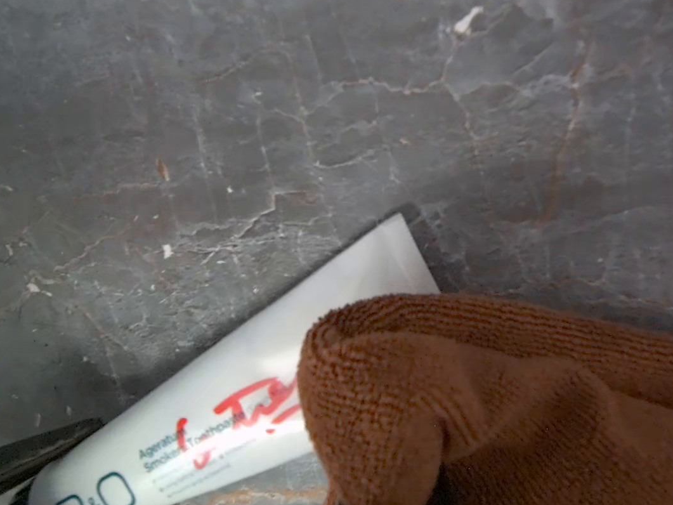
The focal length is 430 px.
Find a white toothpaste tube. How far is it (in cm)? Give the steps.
Pixel: (214, 427)
Edges: (192, 362), (269, 468)
Size in pixels = √((269 - 192)² + (468 - 362)²) = 131 px
Actual size ≈ 4.0 cm
Depth = focal length · actual size / size in pixels = 430 · 4.0 / 131 = 13.1 cm
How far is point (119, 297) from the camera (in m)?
0.152
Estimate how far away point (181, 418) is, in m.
0.133
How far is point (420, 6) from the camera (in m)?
0.109
